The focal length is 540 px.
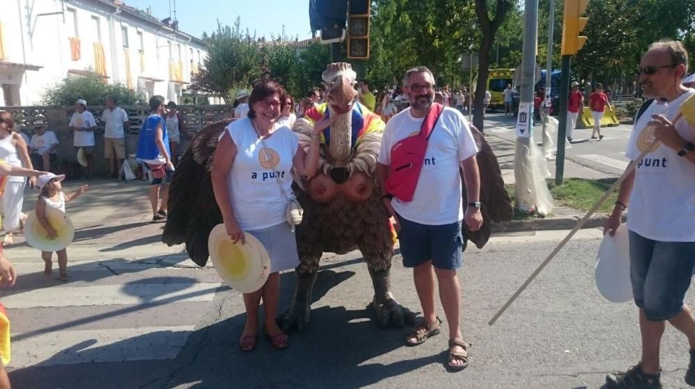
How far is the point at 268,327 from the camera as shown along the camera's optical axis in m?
3.74

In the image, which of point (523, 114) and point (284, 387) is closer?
point (284, 387)

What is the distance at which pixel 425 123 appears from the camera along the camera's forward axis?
329 centimetres

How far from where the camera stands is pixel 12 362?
3.61 m

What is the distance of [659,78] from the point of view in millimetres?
2641

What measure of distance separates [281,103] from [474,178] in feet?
4.33

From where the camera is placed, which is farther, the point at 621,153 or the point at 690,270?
the point at 621,153

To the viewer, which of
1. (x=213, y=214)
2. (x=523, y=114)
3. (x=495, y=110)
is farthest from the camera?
(x=495, y=110)

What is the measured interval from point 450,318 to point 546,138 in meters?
8.61

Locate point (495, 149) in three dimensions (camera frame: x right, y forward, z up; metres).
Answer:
(4.06, 14.84, 1.23)

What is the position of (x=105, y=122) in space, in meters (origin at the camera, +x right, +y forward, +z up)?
(-4.97, 11.17, 1.48)

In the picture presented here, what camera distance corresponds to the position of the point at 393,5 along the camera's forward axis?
1500 cm

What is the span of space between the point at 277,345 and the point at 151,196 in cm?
468

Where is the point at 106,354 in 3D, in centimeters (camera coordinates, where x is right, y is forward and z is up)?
(-163, 369, -109)

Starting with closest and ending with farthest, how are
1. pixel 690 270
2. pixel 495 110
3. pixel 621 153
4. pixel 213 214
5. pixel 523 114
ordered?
pixel 690 270
pixel 213 214
pixel 523 114
pixel 621 153
pixel 495 110

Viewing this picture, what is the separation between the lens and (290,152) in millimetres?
3465

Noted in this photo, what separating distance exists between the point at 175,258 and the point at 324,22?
3.19m

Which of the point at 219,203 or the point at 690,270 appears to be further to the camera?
the point at 219,203

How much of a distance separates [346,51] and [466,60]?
7.80 metres

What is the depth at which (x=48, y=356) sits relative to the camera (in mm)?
3693

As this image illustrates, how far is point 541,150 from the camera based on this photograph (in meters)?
11.2

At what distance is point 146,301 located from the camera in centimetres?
469

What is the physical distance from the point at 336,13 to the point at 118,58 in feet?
72.3
